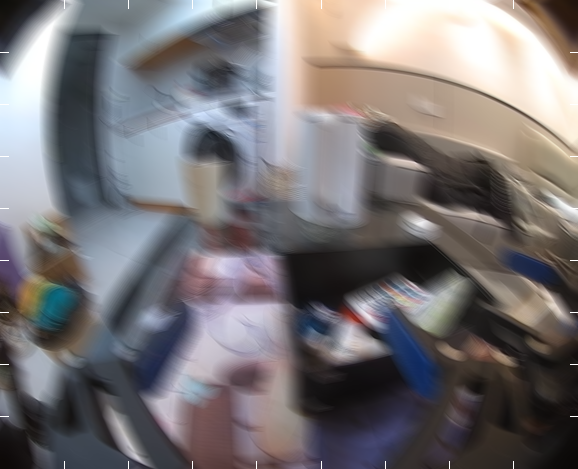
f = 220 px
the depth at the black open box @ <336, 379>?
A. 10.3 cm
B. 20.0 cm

A. 10.3 cm

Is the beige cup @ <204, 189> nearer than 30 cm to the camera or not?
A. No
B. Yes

A. No

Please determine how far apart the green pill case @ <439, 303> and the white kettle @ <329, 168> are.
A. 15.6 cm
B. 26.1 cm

B. 26.1 cm

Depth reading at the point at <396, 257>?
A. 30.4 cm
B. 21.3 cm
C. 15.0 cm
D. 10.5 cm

B. 21.3 cm

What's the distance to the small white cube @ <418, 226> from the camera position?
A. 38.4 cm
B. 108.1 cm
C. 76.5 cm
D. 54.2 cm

A. 38.4 cm

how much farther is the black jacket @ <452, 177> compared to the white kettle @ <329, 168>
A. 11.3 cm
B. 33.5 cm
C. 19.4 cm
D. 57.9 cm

D. 57.9 cm

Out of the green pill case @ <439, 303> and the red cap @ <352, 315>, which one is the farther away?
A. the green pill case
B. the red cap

B. the red cap

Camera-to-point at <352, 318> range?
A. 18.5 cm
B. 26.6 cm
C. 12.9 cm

A. 18.5 cm

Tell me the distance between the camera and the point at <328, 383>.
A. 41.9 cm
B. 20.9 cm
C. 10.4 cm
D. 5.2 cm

C. 10.4 cm

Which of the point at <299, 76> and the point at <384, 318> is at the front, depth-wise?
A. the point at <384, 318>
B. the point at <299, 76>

A. the point at <384, 318>

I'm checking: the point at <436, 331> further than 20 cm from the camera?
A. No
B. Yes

A. No

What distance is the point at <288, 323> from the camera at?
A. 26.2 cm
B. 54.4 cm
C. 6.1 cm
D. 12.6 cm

D. 12.6 cm

